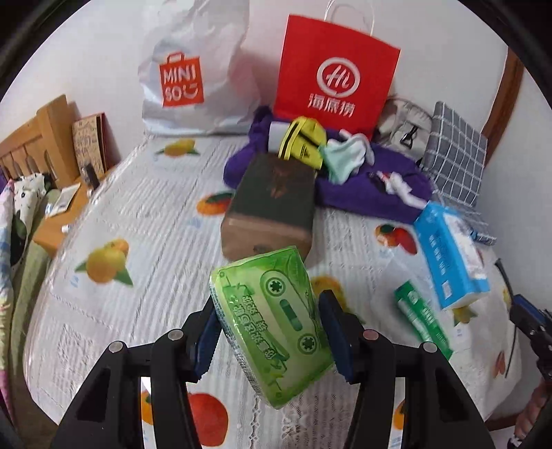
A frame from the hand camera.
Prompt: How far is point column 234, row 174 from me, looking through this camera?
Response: approx. 27.0 centimetres

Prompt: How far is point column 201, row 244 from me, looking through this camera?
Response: approx. 22.9 centimetres

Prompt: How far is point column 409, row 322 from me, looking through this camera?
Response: approx. 20.0 centimetres

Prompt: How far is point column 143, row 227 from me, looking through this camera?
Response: approx. 22.9 centimetres

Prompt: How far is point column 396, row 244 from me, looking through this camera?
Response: approx. 27.4 centimetres

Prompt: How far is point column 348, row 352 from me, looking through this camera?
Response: approx. 7.1 centimetres

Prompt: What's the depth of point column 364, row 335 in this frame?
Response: approx. 7.6 centimetres

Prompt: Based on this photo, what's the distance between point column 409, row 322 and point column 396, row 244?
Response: approx. 11.9 centimetres

